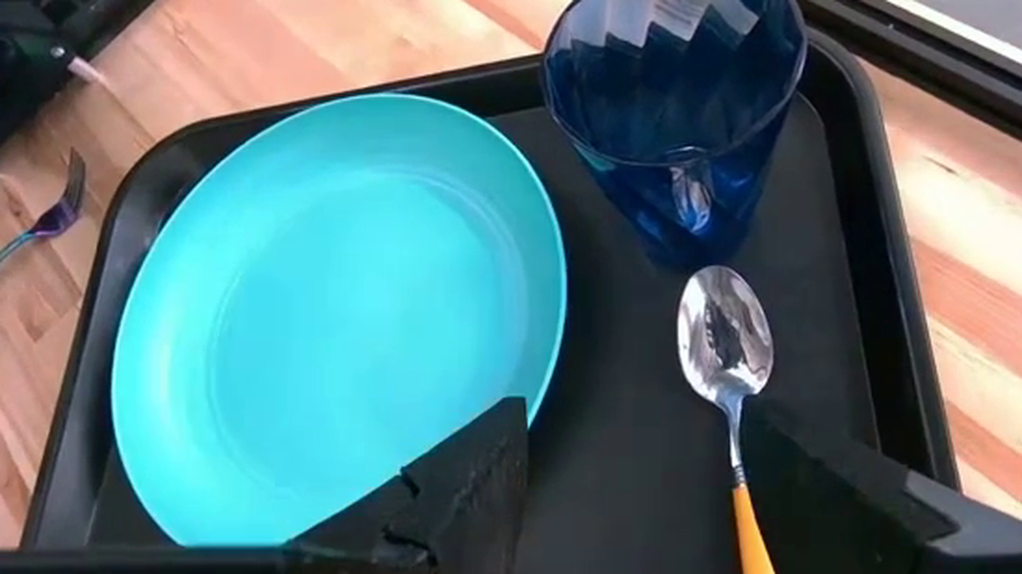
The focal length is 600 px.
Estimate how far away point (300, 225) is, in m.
0.363
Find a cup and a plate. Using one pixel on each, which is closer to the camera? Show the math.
Cup: at (673, 54), depth ≈ 23.9 cm
Plate: at (342, 314), depth ≈ 33.9 cm
Depths: 23.9 < 33.9
Closer to the camera: cup
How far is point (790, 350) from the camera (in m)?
0.276
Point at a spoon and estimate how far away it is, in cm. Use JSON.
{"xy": [723, 333], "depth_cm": 27.9}
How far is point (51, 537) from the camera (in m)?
0.320
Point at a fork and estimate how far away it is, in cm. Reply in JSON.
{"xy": [62, 214], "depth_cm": 41.7}
